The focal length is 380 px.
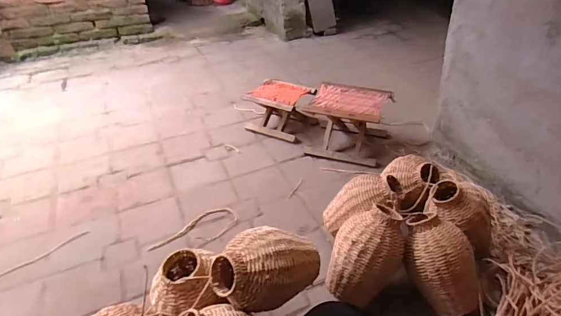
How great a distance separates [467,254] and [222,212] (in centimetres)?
84.1

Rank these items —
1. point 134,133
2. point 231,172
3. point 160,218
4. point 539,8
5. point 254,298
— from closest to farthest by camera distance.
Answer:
point 254,298 < point 539,8 < point 160,218 < point 231,172 < point 134,133

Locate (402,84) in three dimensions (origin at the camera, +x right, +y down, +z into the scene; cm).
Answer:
(71.2, -42.7, 211.1)

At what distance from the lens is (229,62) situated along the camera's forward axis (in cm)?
277.7

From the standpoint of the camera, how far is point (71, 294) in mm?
1168

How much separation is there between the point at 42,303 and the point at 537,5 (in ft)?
5.352

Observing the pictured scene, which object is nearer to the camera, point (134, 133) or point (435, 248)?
point (435, 248)

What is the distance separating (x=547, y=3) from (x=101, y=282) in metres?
1.512

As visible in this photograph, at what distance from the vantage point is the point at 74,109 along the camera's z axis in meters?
2.184

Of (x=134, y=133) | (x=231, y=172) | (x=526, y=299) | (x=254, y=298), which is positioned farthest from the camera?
(x=134, y=133)

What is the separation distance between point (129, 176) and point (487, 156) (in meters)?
1.431

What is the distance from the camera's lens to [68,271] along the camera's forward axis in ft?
4.031

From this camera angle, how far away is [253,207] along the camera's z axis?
142.7cm

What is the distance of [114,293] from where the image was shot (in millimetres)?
1155

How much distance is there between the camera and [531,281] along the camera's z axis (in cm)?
92.3

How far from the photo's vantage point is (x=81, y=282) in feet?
3.928

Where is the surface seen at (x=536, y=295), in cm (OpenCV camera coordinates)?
(64.3, 34.4, 86.9)

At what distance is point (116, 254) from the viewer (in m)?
1.293

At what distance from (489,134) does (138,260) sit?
1.290 metres

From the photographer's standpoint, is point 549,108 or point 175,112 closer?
point 549,108

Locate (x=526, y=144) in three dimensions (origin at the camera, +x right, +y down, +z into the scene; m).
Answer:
(0.842, -0.046, 1.187)

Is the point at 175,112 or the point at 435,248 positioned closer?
the point at 435,248

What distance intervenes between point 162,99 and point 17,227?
0.995m
